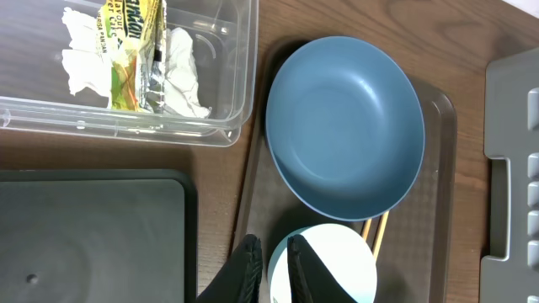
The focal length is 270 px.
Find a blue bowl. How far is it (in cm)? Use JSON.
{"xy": [345, 125], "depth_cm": 34.7}
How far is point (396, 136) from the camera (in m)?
0.345
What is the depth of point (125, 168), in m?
0.262
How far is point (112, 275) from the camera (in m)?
0.251
